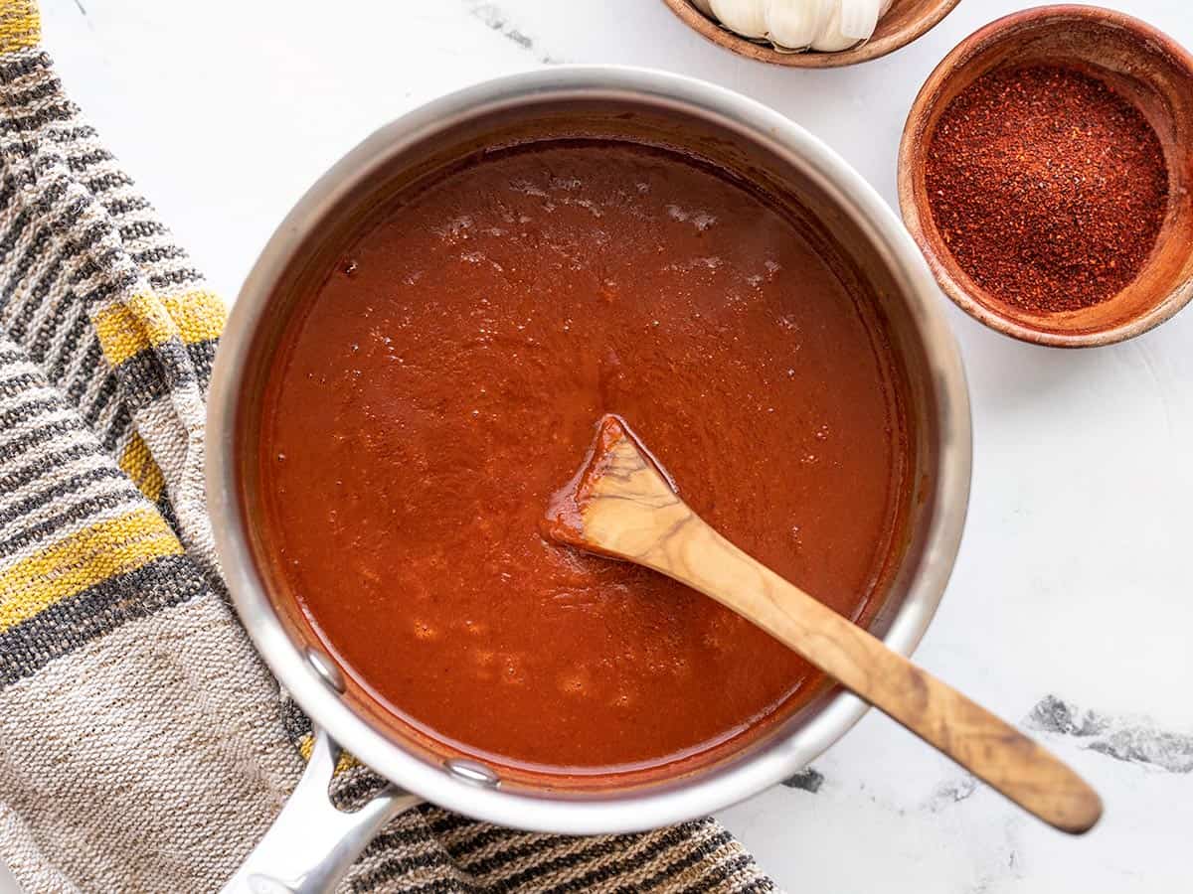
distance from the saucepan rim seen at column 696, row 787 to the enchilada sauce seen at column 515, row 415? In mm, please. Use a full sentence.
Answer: Measured in 3D, the distance from the saucepan rim seen at column 696, row 787 to the enchilada sauce seen at column 515, row 415 is 120 millimeters.
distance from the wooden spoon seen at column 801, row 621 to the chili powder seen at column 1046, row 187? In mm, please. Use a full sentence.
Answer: Measured in 3D, the distance from the wooden spoon seen at column 801, row 621 to the chili powder seen at column 1046, row 187 is 196 millimeters.
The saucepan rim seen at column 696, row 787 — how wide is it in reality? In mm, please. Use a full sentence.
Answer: The saucepan rim seen at column 696, row 787 has a width of 217 millimeters.
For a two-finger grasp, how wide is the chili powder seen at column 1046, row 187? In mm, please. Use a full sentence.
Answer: The chili powder seen at column 1046, row 187 is approximately 77 millimeters in width.
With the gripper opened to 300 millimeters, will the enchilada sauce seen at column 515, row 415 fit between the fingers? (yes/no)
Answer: Yes
